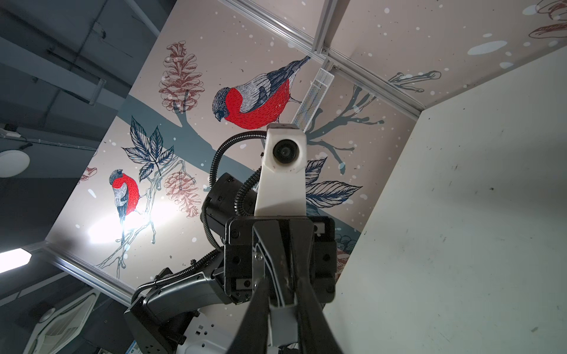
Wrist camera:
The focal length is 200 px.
the spot at (391, 156) camera depth (centimetres): 73
closest between the spot at (440, 205) and the spot at (80, 271): spot at (440, 205)
the spot at (466, 277) → the spot at (331, 150) length (centimetres): 49
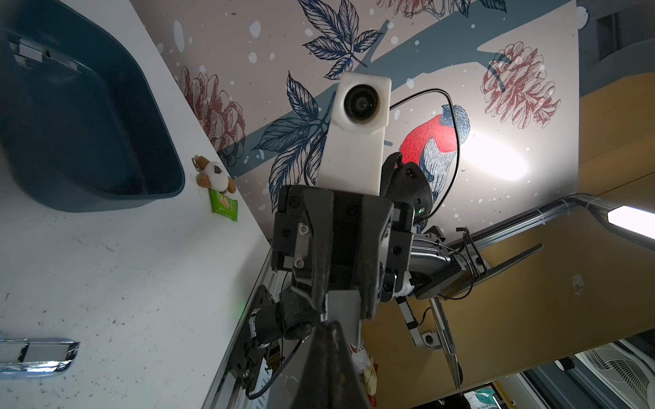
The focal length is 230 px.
the spot at (192, 305) camera depth (centimetres): 36
closest between the spot at (162, 331) and the spot at (215, 275): spot at (162, 331)
the spot at (215, 275) → the spot at (192, 305) length (centimetres): 8
